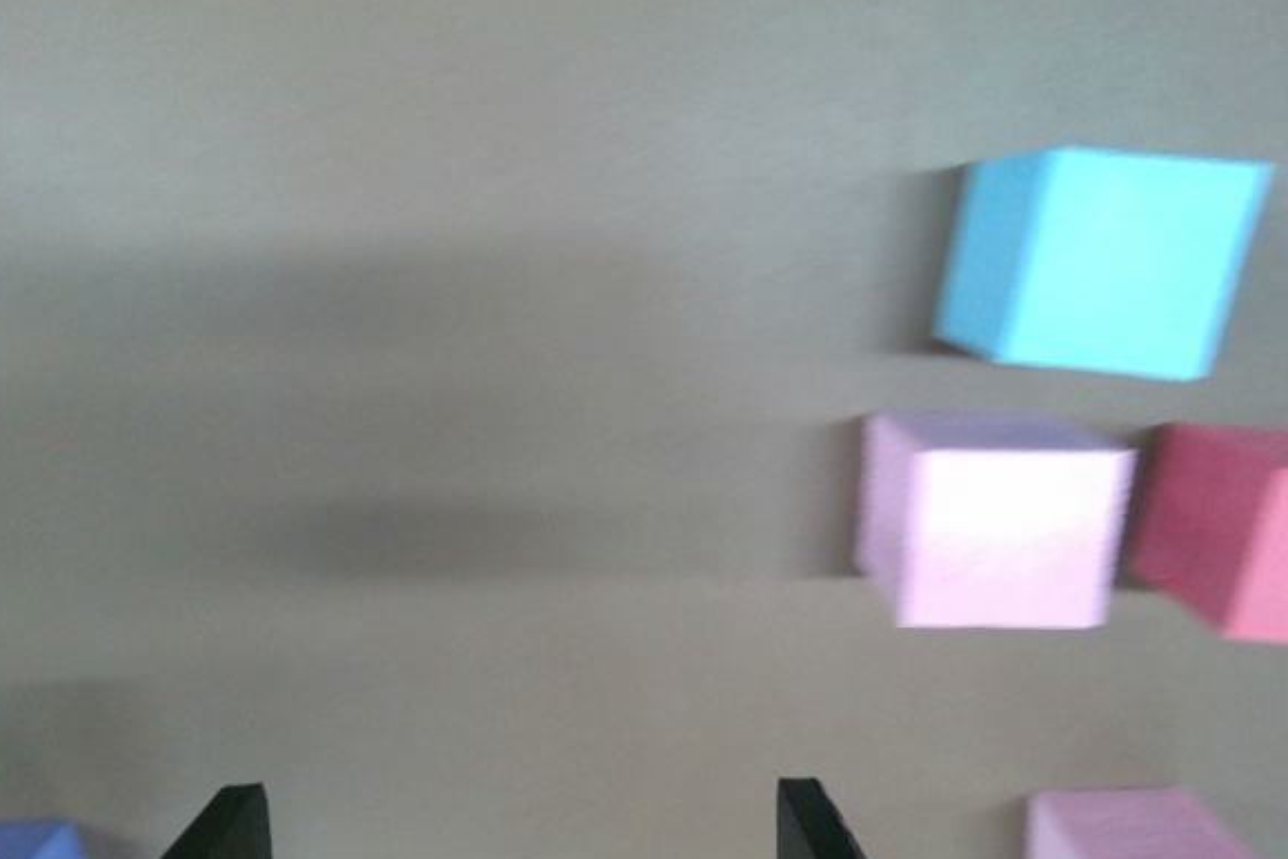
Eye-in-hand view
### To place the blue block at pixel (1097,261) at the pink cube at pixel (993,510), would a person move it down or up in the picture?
down

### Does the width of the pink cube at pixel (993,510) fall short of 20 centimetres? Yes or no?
Yes

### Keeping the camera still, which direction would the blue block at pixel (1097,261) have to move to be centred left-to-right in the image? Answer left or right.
left

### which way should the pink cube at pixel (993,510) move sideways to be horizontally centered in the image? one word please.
left

